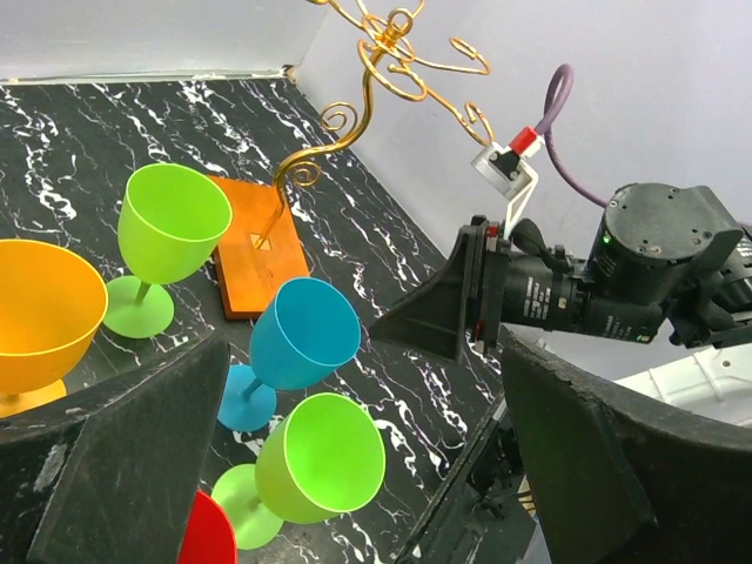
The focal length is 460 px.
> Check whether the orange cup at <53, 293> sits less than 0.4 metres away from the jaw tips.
yes
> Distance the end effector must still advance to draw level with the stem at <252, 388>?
140 millimetres
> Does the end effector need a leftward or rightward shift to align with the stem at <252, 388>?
left
